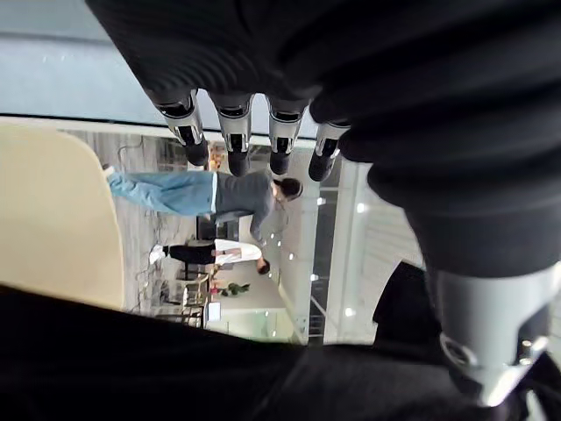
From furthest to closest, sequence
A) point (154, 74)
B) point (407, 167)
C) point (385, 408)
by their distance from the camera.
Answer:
point (385, 408) → point (154, 74) → point (407, 167)

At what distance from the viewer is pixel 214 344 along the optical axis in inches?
4.66

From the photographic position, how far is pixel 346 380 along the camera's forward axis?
121 millimetres

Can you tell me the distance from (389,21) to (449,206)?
0.120 feet

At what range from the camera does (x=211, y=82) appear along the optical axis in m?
0.079

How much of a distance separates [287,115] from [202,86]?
0.215 feet

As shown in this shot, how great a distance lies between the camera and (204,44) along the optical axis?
62mm

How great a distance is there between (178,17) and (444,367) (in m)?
0.167

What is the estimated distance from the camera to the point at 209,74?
7.5 centimetres

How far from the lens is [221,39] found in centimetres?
5.9

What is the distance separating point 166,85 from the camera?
0.087 meters

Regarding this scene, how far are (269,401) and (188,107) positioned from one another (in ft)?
0.428

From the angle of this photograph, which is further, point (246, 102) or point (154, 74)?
point (246, 102)

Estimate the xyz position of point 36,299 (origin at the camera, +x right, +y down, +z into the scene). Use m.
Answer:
(-0.112, 0.036, 0.116)

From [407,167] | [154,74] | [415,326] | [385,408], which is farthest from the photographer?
[415,326]

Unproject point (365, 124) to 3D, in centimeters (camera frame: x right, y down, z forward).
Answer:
(1.8, -2.2, 6.1)

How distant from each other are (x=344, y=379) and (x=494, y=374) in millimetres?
60

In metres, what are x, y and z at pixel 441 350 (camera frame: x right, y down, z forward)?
(0.078, 0.067, 0.135)

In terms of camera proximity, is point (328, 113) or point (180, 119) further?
point (180, 119)

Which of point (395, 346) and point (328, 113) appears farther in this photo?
point (395, 346)

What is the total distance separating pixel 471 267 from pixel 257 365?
91 millimetres

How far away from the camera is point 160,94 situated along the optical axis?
0.097 metres

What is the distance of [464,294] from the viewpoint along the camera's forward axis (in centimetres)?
7.1
